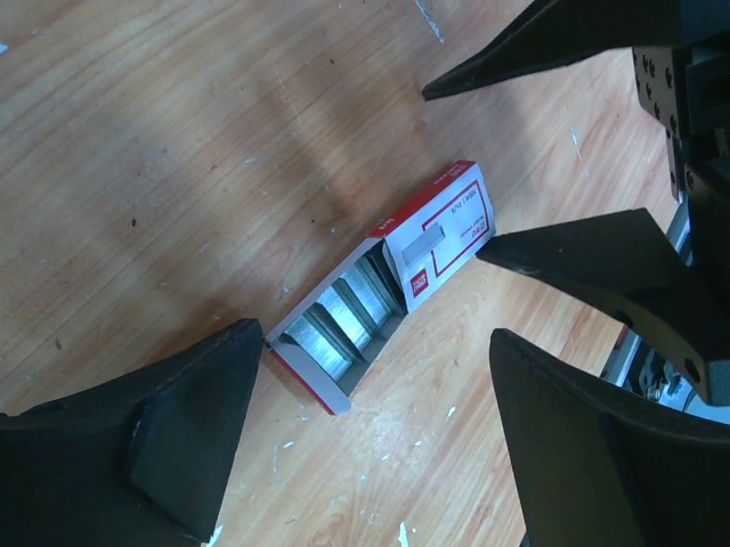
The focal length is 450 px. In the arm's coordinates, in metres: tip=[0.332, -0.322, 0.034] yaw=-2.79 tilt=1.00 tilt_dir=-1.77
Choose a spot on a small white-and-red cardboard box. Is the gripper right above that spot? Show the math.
Small white-and-red cardboard box: pixel (331, 339)
Going straight down, the gripper lands at: (331, 322)
Gap right in the image ≈ 0.001 m
Gap up in the image ≈ -0.007 m
Image right, in the arm's axes = (cos(yaw), sin(yaw)) = (cos(-2.79), sin(-2.79)) = (-0.939, -0.344)
Image up, in the arm's axes = (-sin(yaw), cos(yaw)) = (0.344, -0.939)
Move = gap right × image right + gap up × image up = 0.001 × (-0.939, -0.344) + (-0.007) × (0.344, -0.939) = (-0.003, 0.006) m
Goal = tip + move = (0.332, -0.322) + (-0.003, 0.006) = (0.329, -0.316) m
Length of the move = √((-0.003)² + 0.006²) = 0.007 m
Lined up (within 0.02 m)? 0.007 < 0.02, so yes
